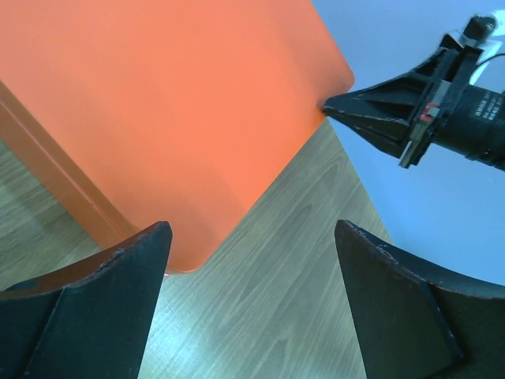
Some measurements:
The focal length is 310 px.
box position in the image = <158, 119>
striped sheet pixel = striped sheet not found
